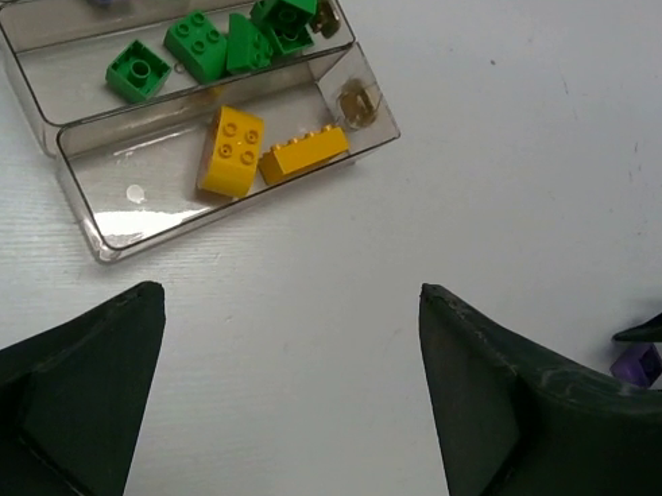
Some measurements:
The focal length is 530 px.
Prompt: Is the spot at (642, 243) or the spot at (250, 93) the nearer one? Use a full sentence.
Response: From the camera's viewpoint, the closer of the spot at (642, 243) and the spot at (250, 93) is the spot at (250, 93).

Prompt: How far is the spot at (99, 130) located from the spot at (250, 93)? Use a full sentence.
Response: The vector from the spot at (99, 130) to the spot at (250, 93) has a length of 12.1 centimetres.

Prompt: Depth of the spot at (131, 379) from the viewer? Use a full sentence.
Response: The spot at (131, 379) appears at a camera distance of 12.2 centimetres.

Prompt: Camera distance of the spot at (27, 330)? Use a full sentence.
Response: The spot at (27, 330) sits 32.0 centimetres from the camera.

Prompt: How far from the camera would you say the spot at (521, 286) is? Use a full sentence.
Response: Judging by eye, the spot at (521, 286) is 52.2 centimetres from the camera.

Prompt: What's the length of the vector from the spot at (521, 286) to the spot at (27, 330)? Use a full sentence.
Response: The spot at (521, 286) and the spot at (27, 330) sit about 42.4 centimetres from each other.

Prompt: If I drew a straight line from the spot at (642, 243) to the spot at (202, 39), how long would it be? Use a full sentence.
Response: Measured point to point, the spot at (642, 243) and the spot at (202, 39) are 53.7 centimetres apart.

